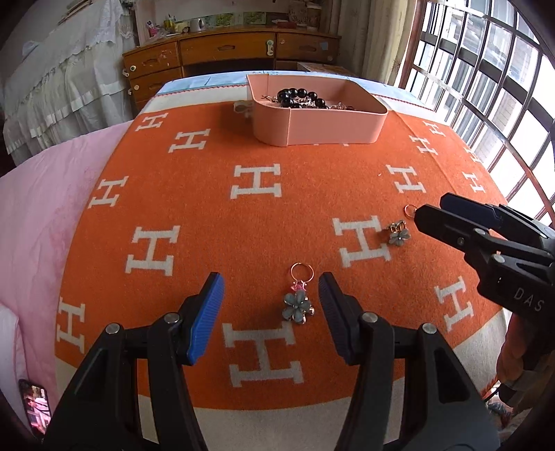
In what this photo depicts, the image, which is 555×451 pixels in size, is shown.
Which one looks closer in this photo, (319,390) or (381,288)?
(319,390)

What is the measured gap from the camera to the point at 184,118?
0.904 ft

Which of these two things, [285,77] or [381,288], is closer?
[381,288]

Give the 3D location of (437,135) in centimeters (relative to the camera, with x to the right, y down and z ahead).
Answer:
(32.3, -16.2, 30.0)

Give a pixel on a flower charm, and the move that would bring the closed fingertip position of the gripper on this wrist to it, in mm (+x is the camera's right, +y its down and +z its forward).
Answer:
(297, 305), offset (16, 21, -3)

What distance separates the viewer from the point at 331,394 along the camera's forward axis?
99 mm

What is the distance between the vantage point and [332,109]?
20.4 centimetres

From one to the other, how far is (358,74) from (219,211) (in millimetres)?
1043

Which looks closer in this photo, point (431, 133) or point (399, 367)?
point (399, 367)

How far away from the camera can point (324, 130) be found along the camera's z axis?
0.226 meters

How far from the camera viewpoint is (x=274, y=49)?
84.9 cm

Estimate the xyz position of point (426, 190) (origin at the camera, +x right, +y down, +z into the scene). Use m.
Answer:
(0.186, -0.033, 0.207)

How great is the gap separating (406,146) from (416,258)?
188mm

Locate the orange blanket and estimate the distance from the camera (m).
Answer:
[243,222], 0.174 m

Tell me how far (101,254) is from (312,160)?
0.234 m

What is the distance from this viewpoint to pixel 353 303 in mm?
86

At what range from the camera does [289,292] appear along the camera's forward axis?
0.142 m

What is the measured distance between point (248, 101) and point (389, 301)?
269mm

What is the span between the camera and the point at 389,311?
132 mm
